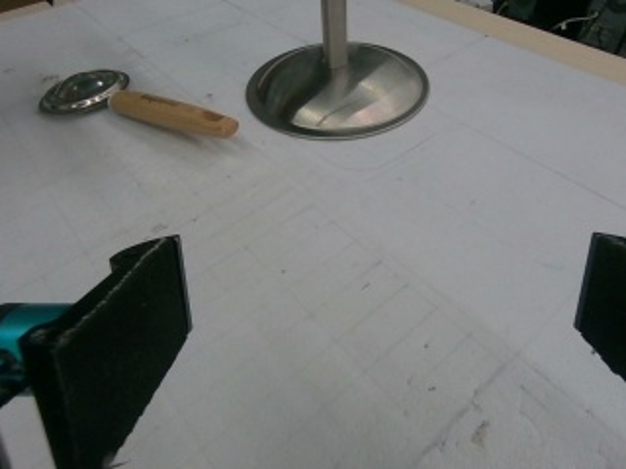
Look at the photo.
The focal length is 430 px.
Estimate the distance between the camera and the surface at (552, 194). [mm]
Answer: Somewhere near 248 millimetres.
Could you work out the distance between the surface at (550, 329) and the surface at (370, 188)? [mm]
Answer: Around 127 millimetres, point to point.
depth from camera for the surface at (274, 327)
[mm]
Answer: Looks like 206 millimetres.
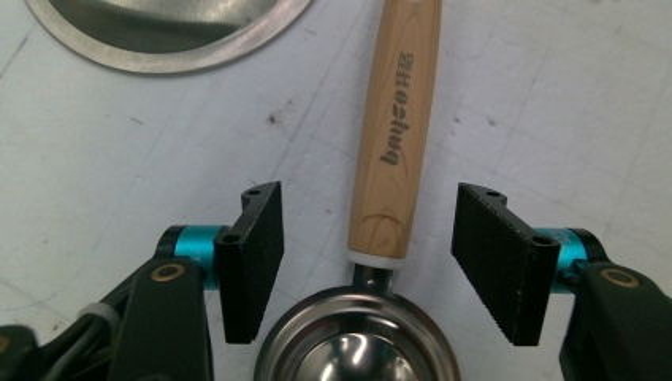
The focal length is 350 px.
Estimate the distance between the camera and the surface at (630, 145). [mm]
Answer: Somewhere near 138 millimetres.
Could you work out the distance between the surface at (330, 194) and the surface at (427, 330)? [mm]
Answer: Around 62 millimetres, point to point.
depth from camera for the surface at (330, 194)
[mm]
Answer: Looks like 138 millimetres.
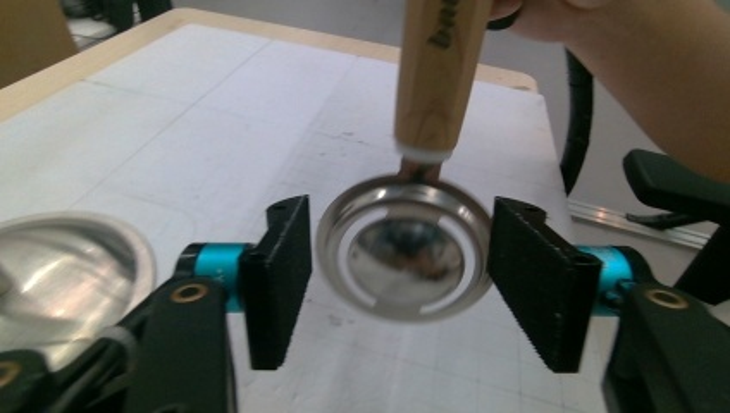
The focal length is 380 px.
Estimate the distance between the camera and the surface at (472, 162). [mm]
Answer: Somewhere near 360 millimetres.
Could you work out the distance between the surface at (42, 207) and the surface at (238, 24)? [mm]
Answer: Around 405 millimetres, point to point.
depth from camera for the surface at (42, 207)
[mm]
Answer: Looks like 269 millimetres.
